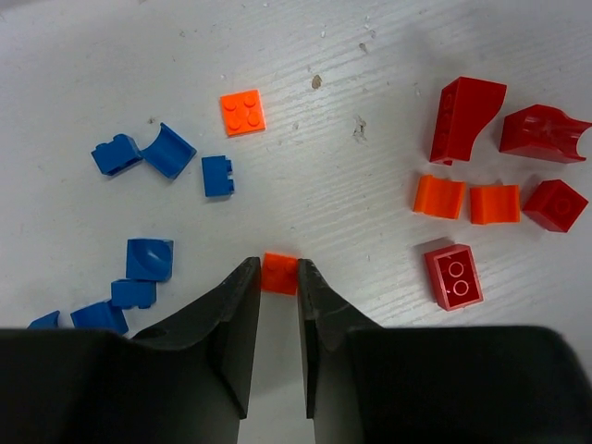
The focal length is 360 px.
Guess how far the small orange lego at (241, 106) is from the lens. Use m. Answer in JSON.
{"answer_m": 0.148}

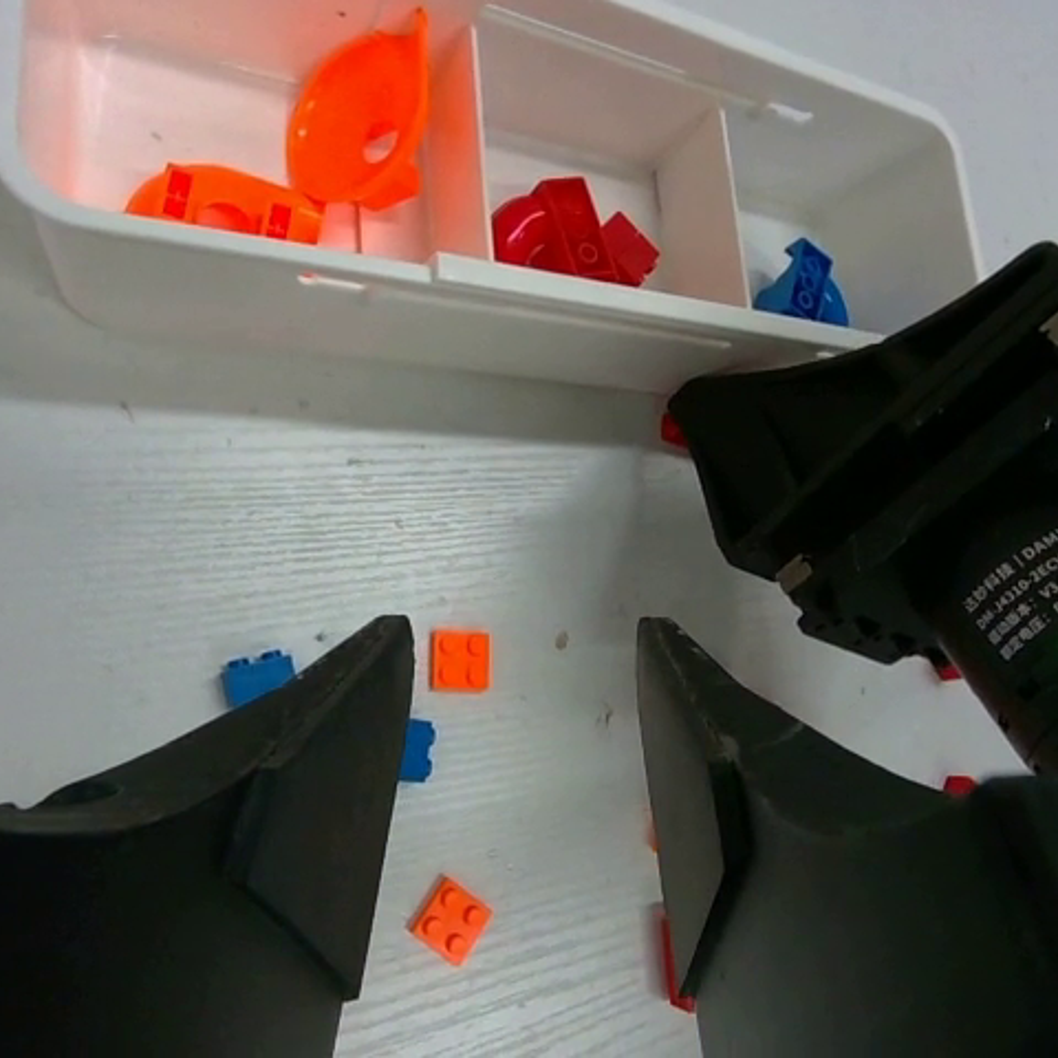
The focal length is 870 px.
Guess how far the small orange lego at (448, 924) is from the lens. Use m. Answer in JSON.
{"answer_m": 0.222}

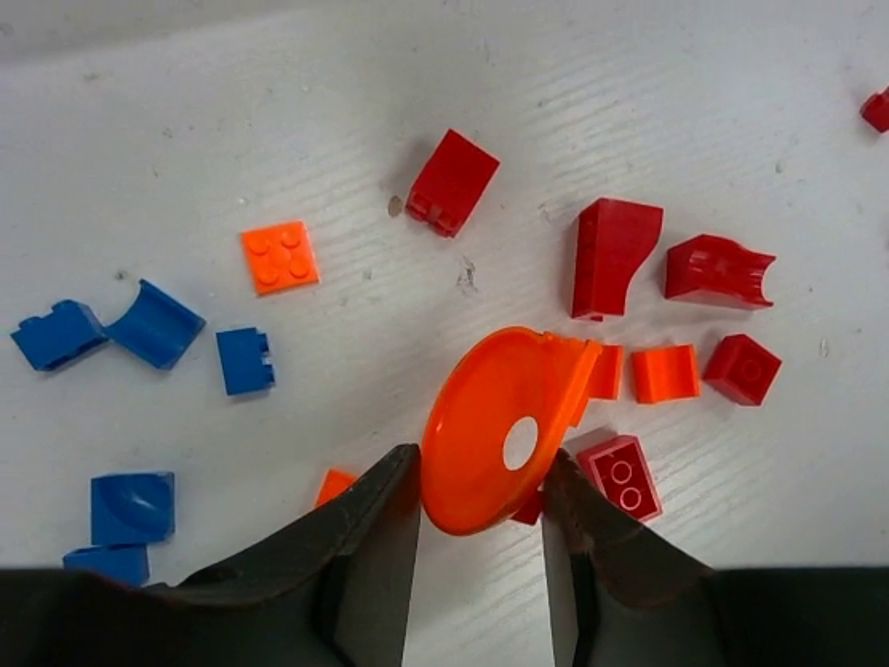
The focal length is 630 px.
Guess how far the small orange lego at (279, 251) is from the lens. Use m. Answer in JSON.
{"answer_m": 0.161}

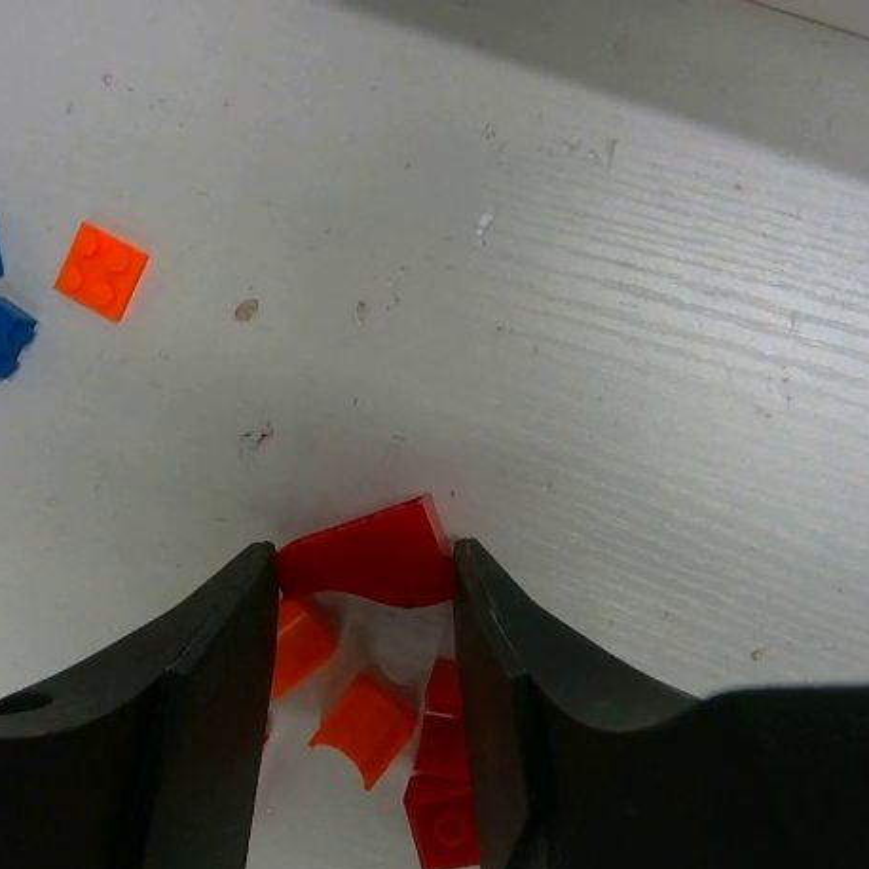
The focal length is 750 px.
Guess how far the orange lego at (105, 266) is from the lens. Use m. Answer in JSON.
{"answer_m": 0.160}

